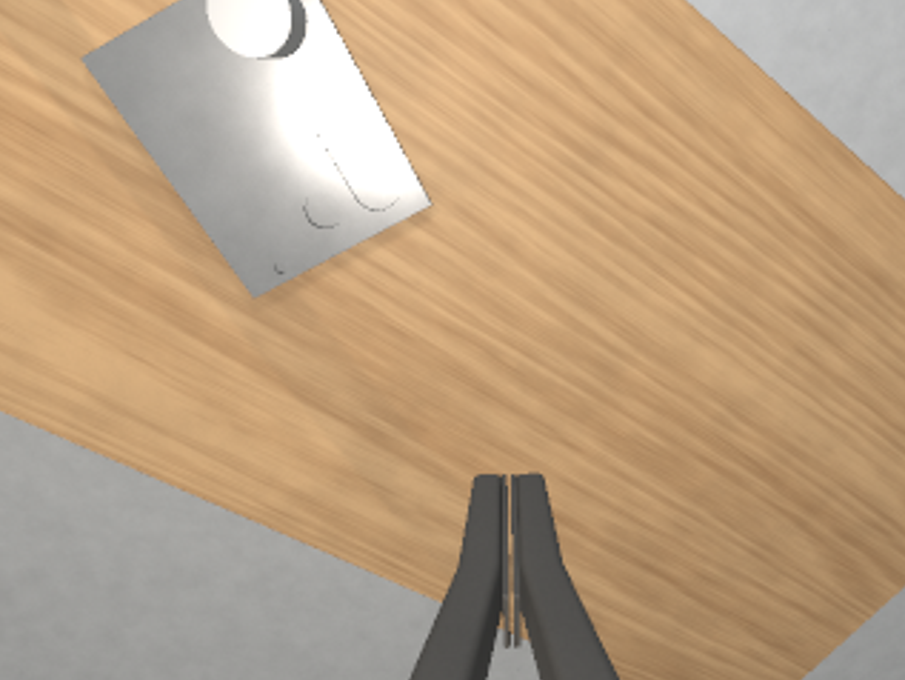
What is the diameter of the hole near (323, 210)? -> ~1.1 in
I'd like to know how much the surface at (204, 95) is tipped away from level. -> ~0°
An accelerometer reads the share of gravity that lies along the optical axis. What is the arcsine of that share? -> ~67°
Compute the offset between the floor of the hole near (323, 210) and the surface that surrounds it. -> ~0.2 in
